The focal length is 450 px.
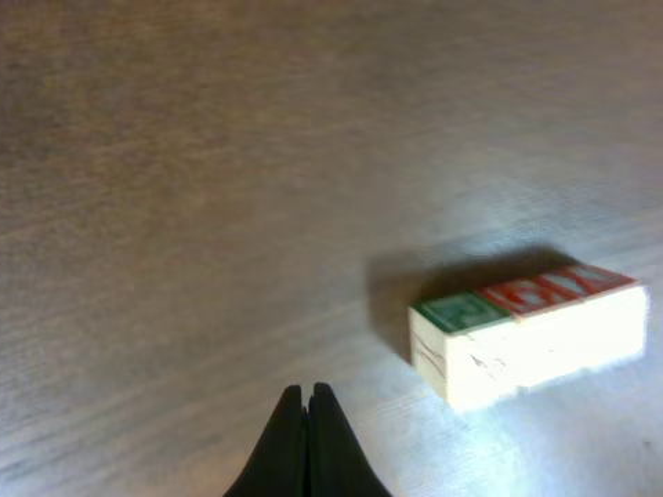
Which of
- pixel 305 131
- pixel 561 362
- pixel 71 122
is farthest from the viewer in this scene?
pixel 561 362

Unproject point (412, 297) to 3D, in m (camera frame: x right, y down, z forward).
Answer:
(0.033, 0.020, 0.185)

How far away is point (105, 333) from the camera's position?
14.9 centimetres

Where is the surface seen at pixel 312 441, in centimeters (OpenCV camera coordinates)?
(-0.3, 3.1, 7.1)

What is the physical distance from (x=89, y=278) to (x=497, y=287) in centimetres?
15.9

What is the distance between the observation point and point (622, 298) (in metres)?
0.181

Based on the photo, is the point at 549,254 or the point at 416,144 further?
the point at 549,254

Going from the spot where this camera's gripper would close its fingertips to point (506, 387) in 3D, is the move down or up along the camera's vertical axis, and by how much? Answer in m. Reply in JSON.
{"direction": "down", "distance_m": 0.019}

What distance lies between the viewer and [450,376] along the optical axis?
16.6 centimetres

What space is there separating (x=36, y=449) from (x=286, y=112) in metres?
0.146

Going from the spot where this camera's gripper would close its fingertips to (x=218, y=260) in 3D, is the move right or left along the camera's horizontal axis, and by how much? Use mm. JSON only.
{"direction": "left", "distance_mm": 34}

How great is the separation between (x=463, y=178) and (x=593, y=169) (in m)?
0.065

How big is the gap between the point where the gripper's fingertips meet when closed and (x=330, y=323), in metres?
0.081

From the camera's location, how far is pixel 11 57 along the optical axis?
0.400 ft

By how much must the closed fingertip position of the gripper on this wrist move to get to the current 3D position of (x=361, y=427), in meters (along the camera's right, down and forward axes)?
(0.018, 0.043, 0.099)

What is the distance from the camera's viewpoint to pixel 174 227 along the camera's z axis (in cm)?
14.8

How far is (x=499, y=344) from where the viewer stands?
6.56 inches

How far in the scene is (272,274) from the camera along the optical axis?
16.3 centimetres

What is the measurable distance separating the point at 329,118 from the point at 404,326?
0.089 m

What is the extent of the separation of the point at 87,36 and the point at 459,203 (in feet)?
0.461

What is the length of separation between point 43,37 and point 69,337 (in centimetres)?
9.3

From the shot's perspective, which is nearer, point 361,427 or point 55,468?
point 55,468

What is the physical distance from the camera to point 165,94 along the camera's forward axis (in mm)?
137

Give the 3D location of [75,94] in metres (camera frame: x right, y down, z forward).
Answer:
(-0.076, -0.046, 0.129)

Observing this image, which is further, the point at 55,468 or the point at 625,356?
the point at 625,356

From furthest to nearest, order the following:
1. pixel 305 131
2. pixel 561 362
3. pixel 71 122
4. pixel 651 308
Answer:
pixel 651 308, pixel 561 362, pixel 305 131, pixel 71 122

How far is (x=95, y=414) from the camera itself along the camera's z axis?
15.5cm
